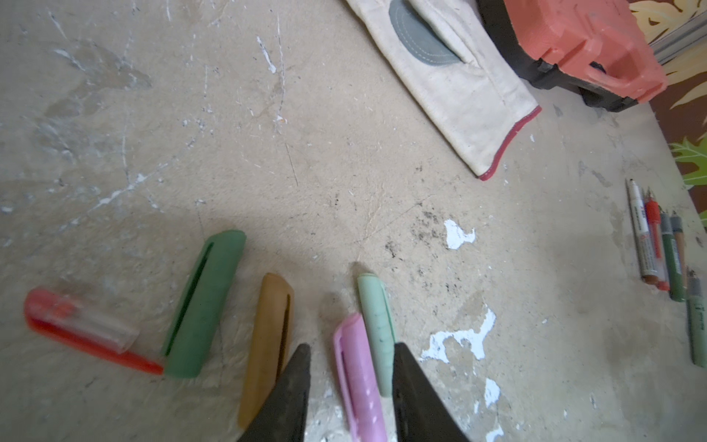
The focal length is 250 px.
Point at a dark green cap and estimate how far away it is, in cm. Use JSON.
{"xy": [203, 302], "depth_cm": 10.3}
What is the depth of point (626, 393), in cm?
21.5
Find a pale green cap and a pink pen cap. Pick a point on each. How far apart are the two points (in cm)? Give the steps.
Pale green cap: pixel (376, 325), depth ≈ 13.1 cm
Pink pen cap: pixel (358, 378), depth ≈ 12.0 cm
Offset in the image plane ≈ 2.2 cm
Depth offset = 13.1 − 12.0 = 1.1 cm
Straight-line distance = √(offset in the image plane² + depth offset²) = √(2.2² + 1.1²) = 2.5 cm
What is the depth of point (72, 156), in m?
0.11
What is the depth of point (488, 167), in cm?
19.7
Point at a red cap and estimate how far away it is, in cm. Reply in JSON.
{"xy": [76, 328], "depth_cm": 9.2}
